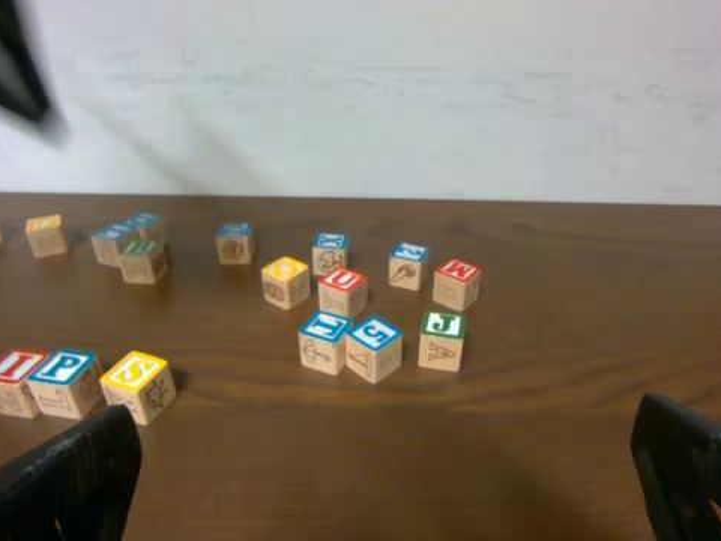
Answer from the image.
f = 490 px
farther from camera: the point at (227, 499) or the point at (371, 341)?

The point at (371, 341).

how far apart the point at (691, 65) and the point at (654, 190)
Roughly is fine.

0.15 m.

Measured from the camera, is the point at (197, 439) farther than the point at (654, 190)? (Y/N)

N.

